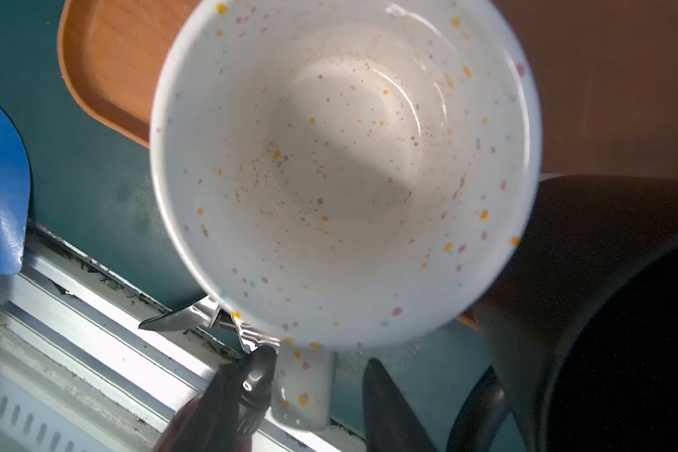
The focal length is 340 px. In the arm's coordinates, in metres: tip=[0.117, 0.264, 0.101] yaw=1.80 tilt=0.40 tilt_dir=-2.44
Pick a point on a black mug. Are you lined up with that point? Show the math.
Black mug: pixel (672, 441)
Where the gripper would land: (291, 376)
Error right in the picture ≈ 0.111 m
Error up in the picture ≈ -0.021 m
Picture right, in the arm's axes = (cos(yaw), sin(yaw)) = (cos(1.80), sin(1.80)) = (-0.227, 0.974)
Picture up, in the arm's axes = (-sin(yaw), cos(yaw)) = (-0.974, -0.227)
Move = error right × picture right + error up × picture up = 0.111 × (-0.227, 0.974) + (-0.021) × (-0.974, -0.227) = (-0.005, 0.113) m
New position = tip + move = (0.117, 0.264) + (-0.005, 0.113) = (0.112, 0.377) m
Length of the move = √((-0.005)² + 0.113²) = 0.113 m
Lined up (within 0.02 m)? 0.113 ≥ 0.02, so no
